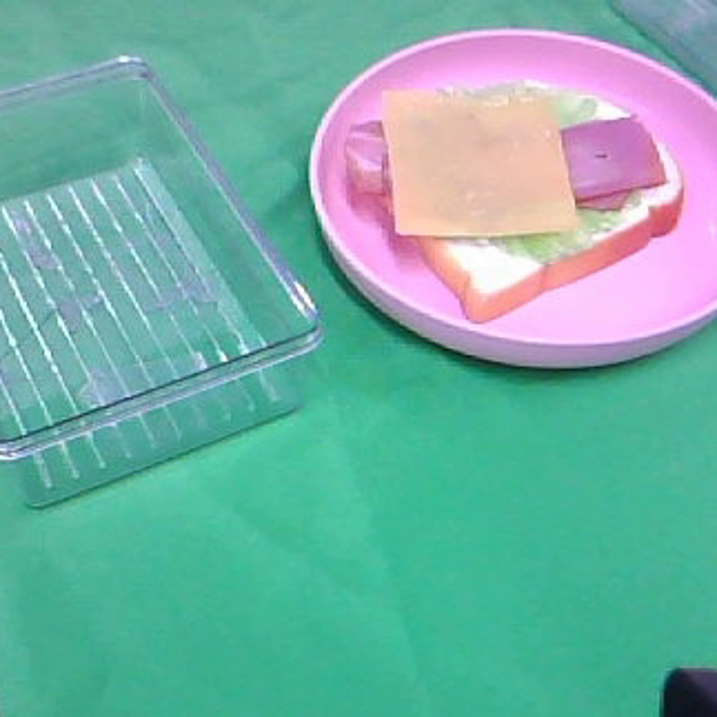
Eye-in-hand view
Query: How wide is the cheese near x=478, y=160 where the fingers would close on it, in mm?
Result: 79 mm.
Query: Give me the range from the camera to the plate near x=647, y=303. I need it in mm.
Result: 493 mm.
